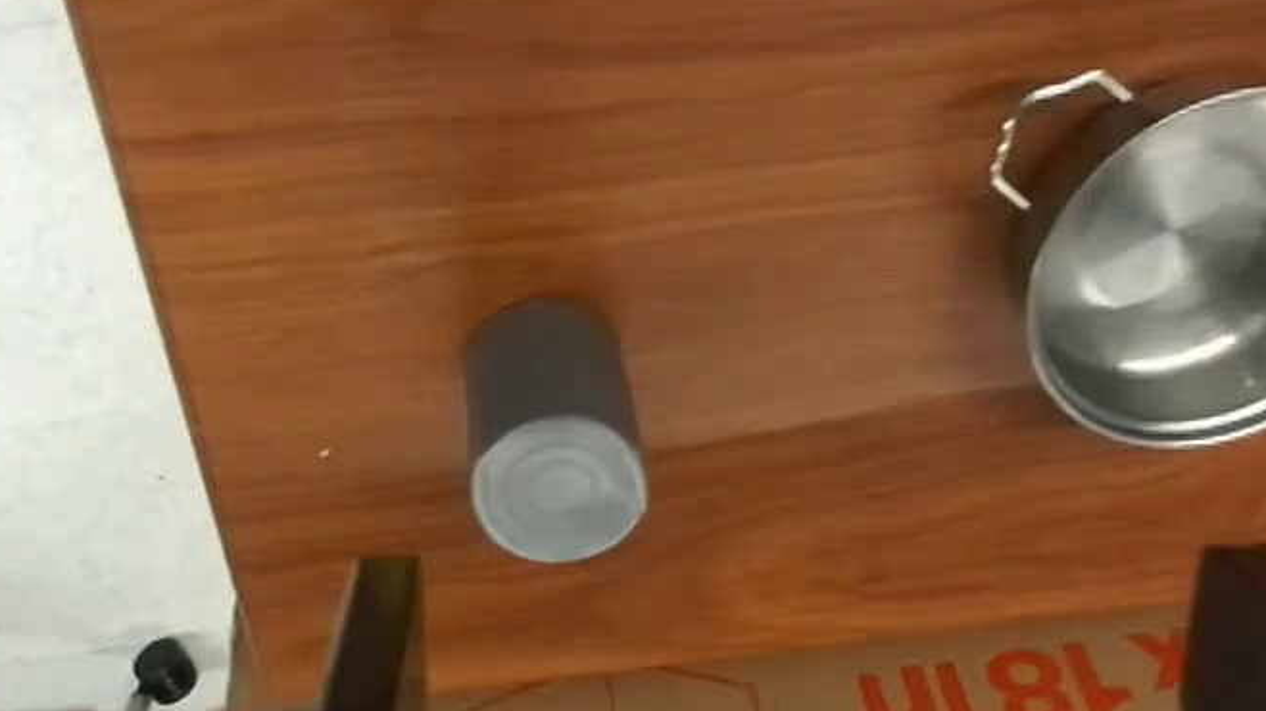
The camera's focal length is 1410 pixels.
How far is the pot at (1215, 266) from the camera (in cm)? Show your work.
Actual size ~ 10.1 cm
Edges: (1192, 449), (1214, 90)
Size in pixels = sqrt((1214 - 1192)**2 + (449 - 90)**2) = 360 px
Depth = focal length * actual size / size in pixels = 1410 * 10.1 / 360 = 39.6 cm
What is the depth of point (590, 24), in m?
0.35
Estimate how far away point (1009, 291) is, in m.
0.40
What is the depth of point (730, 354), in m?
0.41
